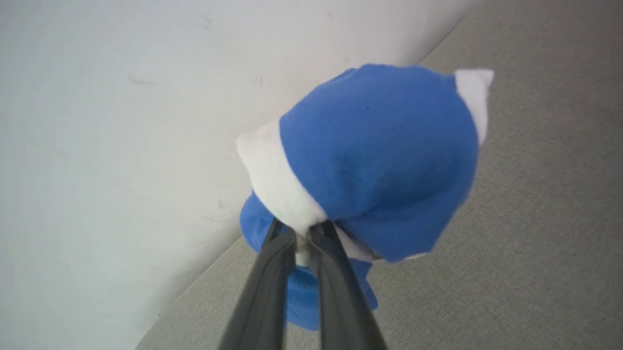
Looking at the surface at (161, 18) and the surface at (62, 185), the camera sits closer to the surface at (161, 18).
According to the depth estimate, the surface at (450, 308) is 22.9cm from the camera.
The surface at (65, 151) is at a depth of 25.2cm.
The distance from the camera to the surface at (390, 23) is 40.3cm.
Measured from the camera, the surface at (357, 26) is 37.0cm away.
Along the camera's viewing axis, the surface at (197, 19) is 24.8cm out.
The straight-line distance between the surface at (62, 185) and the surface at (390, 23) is 52.7cm.
